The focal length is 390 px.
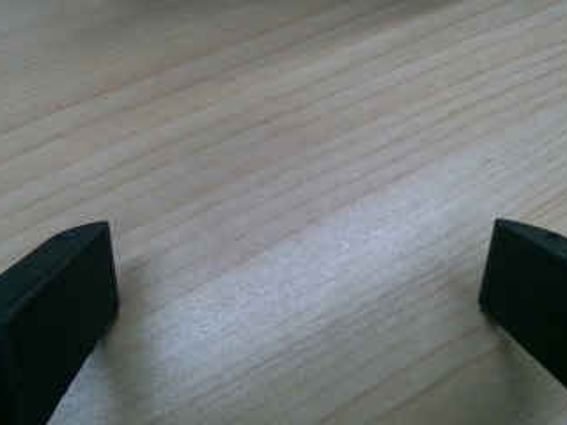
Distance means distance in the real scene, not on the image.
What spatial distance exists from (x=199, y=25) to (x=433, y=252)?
0.14 meters

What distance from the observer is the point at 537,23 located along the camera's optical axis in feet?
0.63

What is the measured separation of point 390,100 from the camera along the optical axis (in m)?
0.16

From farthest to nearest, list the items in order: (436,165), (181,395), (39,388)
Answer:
(436,165) → (181,395) → (39,388)

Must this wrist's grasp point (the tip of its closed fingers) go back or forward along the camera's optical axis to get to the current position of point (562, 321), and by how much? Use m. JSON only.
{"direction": "back", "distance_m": 0.035}

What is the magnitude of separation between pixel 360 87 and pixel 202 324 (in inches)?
4.55

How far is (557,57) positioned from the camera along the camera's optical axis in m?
0.18

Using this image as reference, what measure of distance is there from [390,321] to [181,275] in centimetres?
6.8

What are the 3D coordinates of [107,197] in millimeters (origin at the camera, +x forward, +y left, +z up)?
(135, 64, 5)

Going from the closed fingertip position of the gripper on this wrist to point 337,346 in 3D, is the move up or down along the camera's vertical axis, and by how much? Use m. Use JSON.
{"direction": "down", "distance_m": 0.033}

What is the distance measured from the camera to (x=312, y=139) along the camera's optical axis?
152 mm

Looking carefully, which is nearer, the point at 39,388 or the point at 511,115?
the point at 39,388

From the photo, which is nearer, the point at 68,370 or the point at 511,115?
the point at 68,370

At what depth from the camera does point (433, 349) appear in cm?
11.9

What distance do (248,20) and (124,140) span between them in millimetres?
87

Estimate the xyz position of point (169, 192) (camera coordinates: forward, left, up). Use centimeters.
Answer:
(13.7, 4.2, 0.7)

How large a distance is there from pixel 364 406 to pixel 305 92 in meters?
0.12

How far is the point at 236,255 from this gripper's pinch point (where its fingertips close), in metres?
0.02

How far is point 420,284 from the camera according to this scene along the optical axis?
12.8 cm

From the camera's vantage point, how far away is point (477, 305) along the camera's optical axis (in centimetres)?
12.6

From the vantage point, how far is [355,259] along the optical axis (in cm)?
13.0

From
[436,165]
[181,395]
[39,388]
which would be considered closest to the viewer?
[39,388]

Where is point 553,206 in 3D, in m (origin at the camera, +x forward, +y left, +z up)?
(0.144, -0.097, 0.002)

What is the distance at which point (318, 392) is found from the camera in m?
0.11

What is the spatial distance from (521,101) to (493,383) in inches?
4.59

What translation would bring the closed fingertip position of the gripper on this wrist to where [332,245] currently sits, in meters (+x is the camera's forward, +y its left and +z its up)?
(0.018, -0.015, -0.004)

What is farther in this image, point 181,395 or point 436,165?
point 436,165
